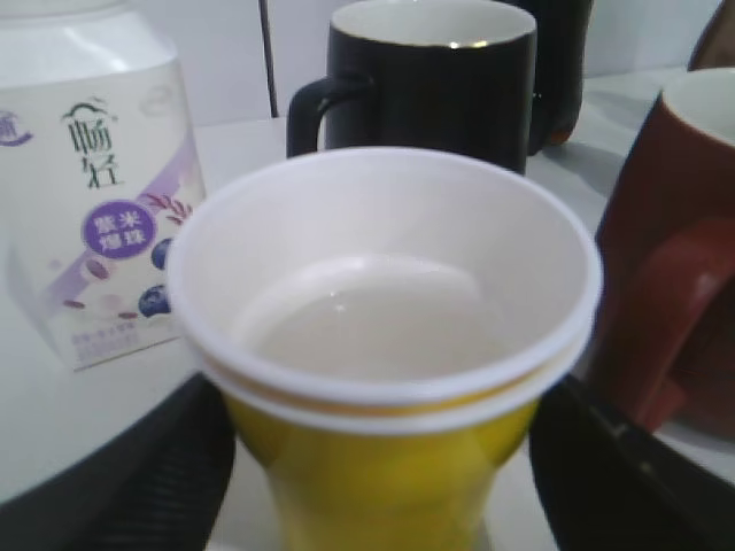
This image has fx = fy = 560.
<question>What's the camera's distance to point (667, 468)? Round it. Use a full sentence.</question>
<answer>From the look of it, point (667, 468) is 8 cm from the camera.</answer>
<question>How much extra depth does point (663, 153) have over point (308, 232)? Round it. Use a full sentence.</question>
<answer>Compared with point (308, 232), point (663, 153) is farther from the lens by 3 cm.</answer>
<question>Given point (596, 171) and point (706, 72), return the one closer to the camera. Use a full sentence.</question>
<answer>Of the two, point (596, 171) and point (706, 72), the one nearest the camera is point (706, 72).</answer>
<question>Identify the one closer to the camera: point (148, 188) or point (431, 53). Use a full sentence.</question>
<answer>Looking at point (148, 188) and point (431, 53), the camera sits closer to point (148, 188).</answer>
